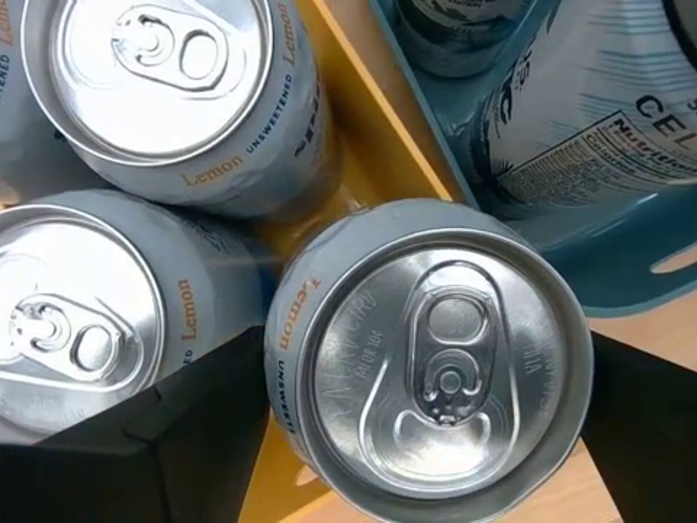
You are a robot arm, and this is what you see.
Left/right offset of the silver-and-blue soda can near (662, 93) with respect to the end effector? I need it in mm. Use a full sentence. The horizontal offset in the image from the tool tip to the silver-and-blue soda can near (662, 93) is 37 mm right.
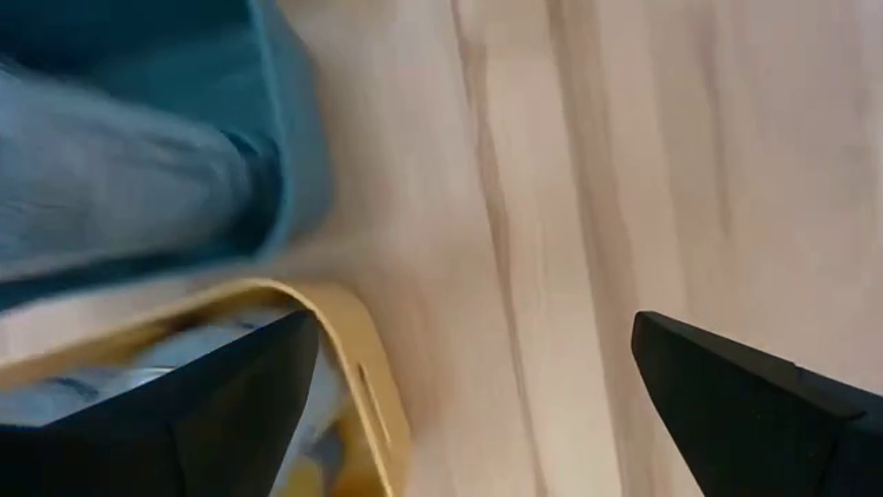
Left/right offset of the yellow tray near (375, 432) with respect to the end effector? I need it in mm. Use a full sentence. The horizontal offset in the image from the tool tip to the yellow tray near (375, 432) is 39 mm left.
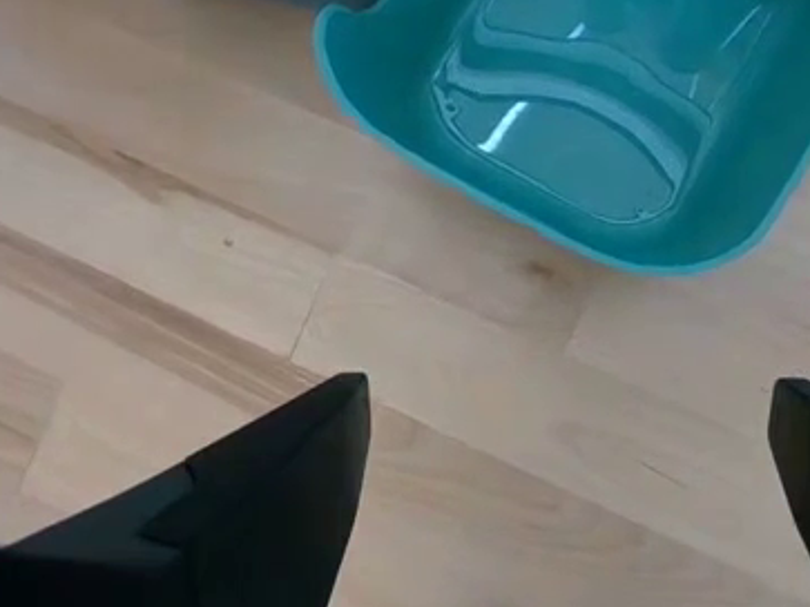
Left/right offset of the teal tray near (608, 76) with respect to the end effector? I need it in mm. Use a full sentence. The horizontal offset in the image from the tool tip to the teal tray near (608, 76) is 30 mm right.
